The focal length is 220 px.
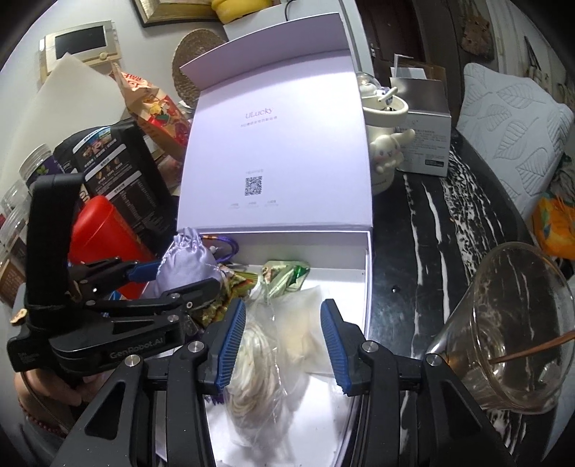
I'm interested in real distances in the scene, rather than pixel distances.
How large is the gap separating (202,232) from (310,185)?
0.421 feet

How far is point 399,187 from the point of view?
0.28 m

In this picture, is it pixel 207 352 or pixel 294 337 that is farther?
pixel 294 337

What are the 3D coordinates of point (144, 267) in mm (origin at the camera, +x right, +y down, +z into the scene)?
(-124, 20, 171)

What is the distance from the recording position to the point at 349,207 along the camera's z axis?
0.18m

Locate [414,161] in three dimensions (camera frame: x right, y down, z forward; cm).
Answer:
(20.1, -12.9, 27.7)

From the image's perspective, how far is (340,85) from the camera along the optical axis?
17.9 centimetres

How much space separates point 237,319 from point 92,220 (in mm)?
231

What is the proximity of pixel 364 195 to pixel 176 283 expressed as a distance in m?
0.17

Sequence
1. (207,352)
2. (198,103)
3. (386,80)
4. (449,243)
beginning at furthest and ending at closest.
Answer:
(386,80) → (198,103) → (449,243) → (207,352)

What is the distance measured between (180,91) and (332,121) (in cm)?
40.8

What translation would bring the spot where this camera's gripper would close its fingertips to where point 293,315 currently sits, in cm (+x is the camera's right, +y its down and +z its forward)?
(0.8, 2.2, 4.9)

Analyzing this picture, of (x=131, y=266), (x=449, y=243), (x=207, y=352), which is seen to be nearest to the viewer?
(x=207, y=352)

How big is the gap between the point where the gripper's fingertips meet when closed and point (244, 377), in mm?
65

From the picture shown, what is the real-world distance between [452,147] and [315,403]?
48.9 centimetres

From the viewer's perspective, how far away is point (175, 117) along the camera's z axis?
253mm

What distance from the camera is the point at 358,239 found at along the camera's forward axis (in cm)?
17.9

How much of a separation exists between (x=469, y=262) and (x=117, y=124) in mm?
484

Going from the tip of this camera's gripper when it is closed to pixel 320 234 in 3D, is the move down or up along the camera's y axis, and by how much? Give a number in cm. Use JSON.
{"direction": "up", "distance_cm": 4.6}

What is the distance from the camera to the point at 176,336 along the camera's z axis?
0.11 meters

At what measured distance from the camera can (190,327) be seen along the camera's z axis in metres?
0.16

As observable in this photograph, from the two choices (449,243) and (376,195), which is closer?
(449,243)

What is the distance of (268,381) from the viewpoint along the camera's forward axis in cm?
13.8

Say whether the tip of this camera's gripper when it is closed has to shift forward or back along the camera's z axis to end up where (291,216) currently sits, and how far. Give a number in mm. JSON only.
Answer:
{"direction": "forward", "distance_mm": 66}

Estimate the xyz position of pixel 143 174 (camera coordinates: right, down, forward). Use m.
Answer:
(-0.201, -0.102, 0.264)

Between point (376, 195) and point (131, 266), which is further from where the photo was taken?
point (376, 195)

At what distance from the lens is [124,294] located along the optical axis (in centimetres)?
21.5
